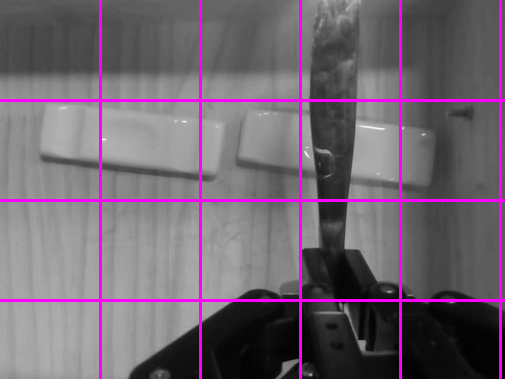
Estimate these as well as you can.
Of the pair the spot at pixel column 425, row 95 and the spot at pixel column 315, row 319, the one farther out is the spot at pixel column 425, row 95.
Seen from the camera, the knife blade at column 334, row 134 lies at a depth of 0.168 meters.
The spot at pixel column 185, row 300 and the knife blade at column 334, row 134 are 0.172 meters apart.
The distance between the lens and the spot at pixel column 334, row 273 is 0.174 meters.
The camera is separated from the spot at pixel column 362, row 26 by 0.300 meters.
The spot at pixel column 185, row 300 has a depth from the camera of 0.297 meters.
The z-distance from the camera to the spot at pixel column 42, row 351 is 0.302 meters.
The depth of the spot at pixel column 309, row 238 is 0.293 meters.
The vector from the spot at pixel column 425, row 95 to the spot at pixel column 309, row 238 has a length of 0.111 meters.
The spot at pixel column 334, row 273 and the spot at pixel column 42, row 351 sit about 0.218 meters from each other.
